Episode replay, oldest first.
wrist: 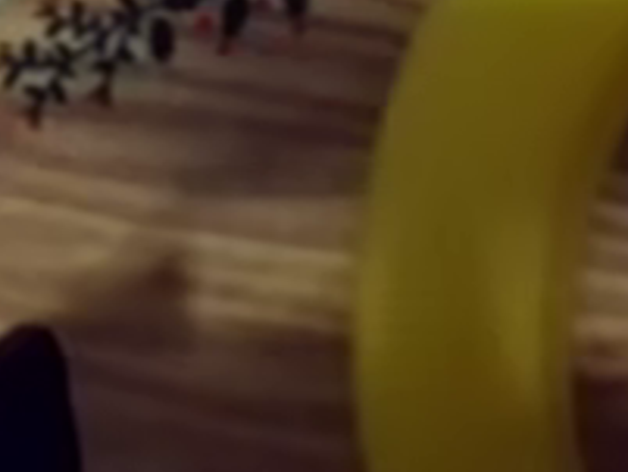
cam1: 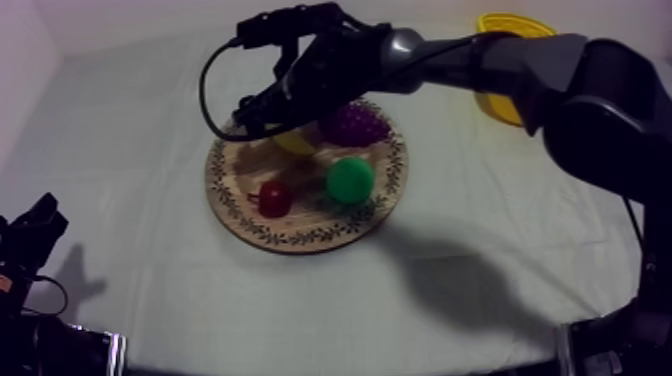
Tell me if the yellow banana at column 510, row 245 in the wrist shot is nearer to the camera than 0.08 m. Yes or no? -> no
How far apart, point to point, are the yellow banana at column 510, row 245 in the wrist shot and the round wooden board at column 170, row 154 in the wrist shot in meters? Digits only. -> 0.066
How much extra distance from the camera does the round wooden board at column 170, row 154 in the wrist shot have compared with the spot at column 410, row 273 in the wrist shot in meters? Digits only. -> 0.037
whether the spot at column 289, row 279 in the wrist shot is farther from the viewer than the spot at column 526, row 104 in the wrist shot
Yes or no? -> yes
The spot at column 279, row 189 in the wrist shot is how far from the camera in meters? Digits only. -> 0.199
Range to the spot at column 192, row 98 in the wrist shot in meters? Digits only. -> 0.203
